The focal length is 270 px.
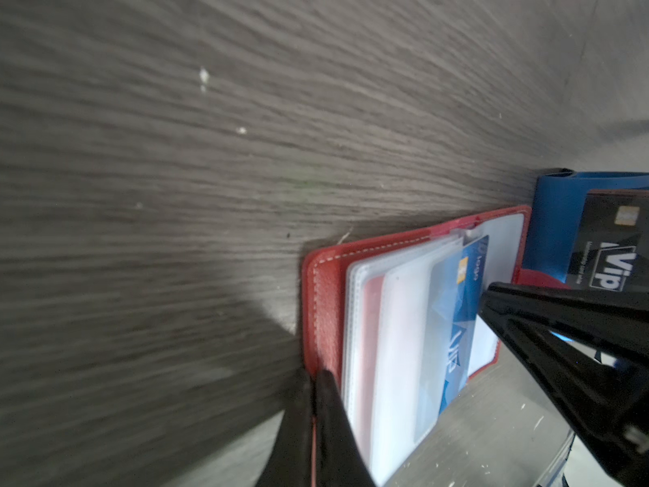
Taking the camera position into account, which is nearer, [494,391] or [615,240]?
[615,240]

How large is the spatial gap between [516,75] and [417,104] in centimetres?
7.5

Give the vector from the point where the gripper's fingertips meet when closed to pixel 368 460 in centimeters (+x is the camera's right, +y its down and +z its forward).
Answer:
(2.4, 3.4, 1.9)

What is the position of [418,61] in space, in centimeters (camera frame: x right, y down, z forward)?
(3.1, -5.7, 9.2)

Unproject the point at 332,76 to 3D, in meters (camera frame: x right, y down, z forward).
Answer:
(0.002, -0.043, 0.074)

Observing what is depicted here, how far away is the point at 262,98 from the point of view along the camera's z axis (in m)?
0.07

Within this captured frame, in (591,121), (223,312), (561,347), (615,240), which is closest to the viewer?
(223,312)

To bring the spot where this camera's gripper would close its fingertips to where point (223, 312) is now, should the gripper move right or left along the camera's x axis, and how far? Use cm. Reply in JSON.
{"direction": "left", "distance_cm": 2.1}

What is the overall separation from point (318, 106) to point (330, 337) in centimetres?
6.8

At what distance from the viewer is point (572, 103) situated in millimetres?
186

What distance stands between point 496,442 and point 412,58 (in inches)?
12.57

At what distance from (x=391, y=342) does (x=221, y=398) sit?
0.06m

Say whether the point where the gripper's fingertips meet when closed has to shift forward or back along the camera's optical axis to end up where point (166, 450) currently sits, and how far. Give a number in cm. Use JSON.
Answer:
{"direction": "back", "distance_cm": 2.3}

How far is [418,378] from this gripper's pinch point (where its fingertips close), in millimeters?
56

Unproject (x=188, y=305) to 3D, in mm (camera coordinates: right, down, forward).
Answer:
(-34, 14, 66)

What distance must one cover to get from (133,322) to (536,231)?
0.22 metres

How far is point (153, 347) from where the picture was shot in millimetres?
64

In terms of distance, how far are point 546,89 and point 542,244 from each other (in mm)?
89

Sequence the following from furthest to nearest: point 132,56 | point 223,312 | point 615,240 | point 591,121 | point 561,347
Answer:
point 591,121 → point 615,240 → point 561,347 → point 223,312 → point 132,56

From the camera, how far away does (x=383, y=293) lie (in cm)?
9.7

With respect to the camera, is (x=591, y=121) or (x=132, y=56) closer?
(x=132, y=56)

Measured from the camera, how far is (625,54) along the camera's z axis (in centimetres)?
22.9

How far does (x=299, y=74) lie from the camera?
0.07 meters

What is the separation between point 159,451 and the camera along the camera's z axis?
0.234 ft

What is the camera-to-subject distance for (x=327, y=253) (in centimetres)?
8.6

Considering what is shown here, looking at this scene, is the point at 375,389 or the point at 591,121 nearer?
the point at 375,389

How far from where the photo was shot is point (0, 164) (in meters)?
0.04
